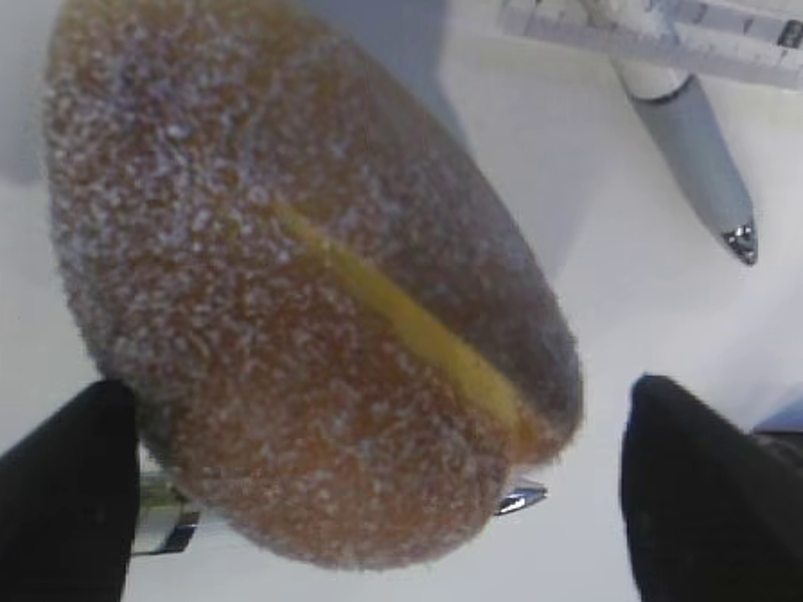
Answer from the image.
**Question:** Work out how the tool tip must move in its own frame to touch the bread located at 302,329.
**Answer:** 0.010 m left; 0.023 m up; 0.010 m back

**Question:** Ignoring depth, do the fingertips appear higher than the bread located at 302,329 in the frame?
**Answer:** no

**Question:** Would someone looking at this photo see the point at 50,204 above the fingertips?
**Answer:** yes

